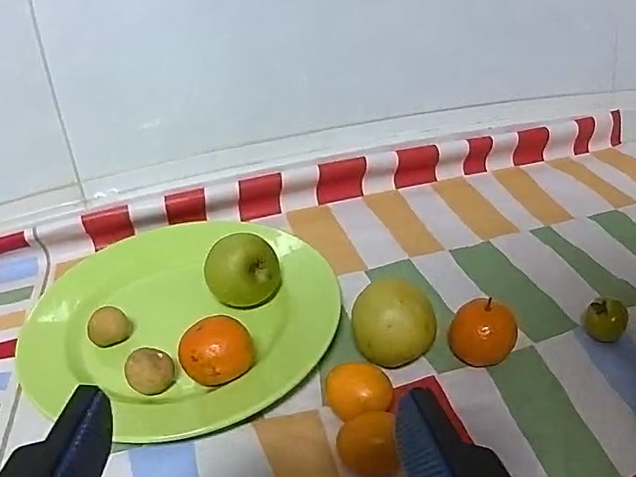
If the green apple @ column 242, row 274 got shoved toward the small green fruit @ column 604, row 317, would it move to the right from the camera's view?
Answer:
yes
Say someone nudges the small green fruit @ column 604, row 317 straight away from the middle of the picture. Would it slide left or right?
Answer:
right
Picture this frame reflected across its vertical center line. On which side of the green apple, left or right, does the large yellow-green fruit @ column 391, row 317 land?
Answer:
left
